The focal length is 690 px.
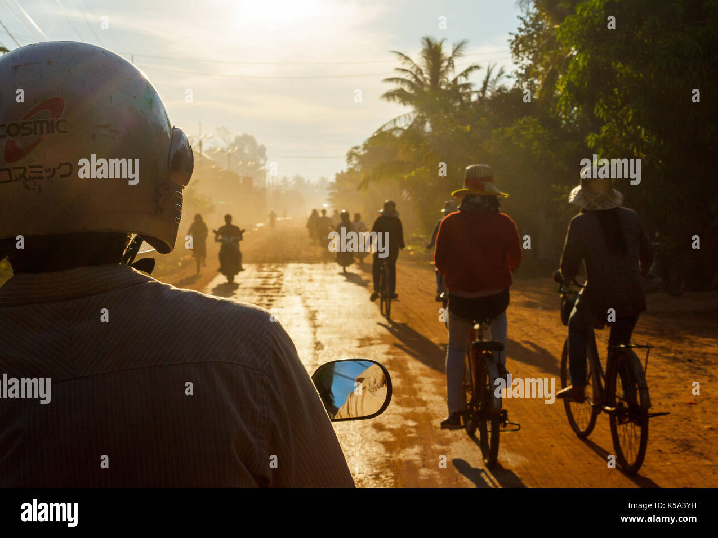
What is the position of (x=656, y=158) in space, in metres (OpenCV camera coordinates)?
(6.15, -2.28, 14.14)

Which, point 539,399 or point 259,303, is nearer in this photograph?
point 539,399

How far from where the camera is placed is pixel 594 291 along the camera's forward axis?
5.12 metres

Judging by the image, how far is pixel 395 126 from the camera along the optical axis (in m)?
38.4

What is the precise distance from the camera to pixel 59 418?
3.74 feet

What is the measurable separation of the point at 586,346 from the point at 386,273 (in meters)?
7.53

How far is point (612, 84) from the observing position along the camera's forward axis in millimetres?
14799

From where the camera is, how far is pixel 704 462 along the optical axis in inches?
201

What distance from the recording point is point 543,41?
26.1 m

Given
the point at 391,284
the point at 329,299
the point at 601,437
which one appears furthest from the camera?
the point at 329,299

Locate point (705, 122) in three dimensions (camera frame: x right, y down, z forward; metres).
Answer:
(6.51, -2.75, 12.88)

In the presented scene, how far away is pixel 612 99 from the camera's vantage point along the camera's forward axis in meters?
14.7

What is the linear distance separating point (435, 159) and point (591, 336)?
21834mm

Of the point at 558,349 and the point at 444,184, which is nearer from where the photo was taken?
the point at 558,349

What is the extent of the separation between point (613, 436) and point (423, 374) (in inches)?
129

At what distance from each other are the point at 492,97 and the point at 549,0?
25.0ft

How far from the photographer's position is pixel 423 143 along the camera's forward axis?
28.7m

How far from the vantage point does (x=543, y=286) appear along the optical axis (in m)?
18.2

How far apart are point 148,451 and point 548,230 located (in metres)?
21.7

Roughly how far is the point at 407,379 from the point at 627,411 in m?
3.41

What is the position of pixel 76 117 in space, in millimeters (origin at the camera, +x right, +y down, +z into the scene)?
(-546, -293, 1322)
